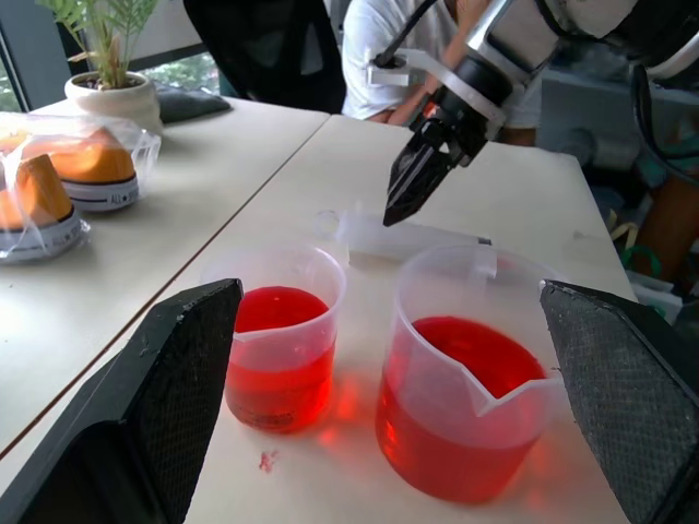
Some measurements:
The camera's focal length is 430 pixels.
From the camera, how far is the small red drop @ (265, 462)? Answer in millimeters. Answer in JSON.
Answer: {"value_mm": 233}
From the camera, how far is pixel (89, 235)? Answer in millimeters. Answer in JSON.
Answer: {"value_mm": 386}
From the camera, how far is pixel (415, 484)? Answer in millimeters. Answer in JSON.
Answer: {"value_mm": 223}
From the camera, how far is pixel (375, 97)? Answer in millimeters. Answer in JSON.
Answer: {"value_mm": 867}
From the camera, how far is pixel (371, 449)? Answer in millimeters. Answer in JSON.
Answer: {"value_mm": 244}
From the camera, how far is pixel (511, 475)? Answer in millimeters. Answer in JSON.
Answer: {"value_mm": 223}
